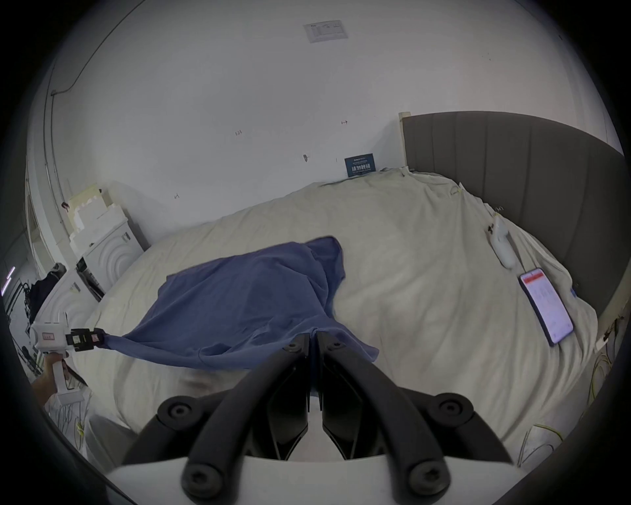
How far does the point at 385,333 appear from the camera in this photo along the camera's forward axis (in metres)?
0.26

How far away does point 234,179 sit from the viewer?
106.1 cm

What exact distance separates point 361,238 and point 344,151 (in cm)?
77.3

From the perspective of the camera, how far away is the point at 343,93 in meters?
0.79

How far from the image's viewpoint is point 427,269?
0.32m

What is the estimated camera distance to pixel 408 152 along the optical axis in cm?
84.1

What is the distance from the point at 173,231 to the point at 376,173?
157.1cm

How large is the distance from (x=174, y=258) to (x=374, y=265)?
89.7 cm

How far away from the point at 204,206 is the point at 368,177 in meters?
1.10

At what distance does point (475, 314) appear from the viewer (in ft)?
0.72

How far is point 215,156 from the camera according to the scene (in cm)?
96.5

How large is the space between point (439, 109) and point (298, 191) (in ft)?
3.57

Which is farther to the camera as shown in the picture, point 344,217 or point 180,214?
point 180,214

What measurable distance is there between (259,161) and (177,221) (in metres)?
0.82

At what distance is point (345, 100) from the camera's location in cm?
81.8

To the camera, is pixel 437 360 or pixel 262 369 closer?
pixel 262 369

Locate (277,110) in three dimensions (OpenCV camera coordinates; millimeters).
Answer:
(-219, -806, 844)

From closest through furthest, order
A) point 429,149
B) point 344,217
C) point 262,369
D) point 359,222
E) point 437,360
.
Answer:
point 262,369 < point 437,360 < point 359,222 < point 344,217 < point 429,149

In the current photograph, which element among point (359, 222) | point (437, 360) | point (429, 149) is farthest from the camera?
point (429, 149)

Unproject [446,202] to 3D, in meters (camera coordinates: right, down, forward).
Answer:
(0.400, -0.156, 0.471)

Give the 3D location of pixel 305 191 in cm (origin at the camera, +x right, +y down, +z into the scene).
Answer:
(-6.0, -34.2, 99.8)

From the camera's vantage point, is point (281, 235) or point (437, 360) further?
point (281, 235)

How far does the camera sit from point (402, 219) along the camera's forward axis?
473 mm
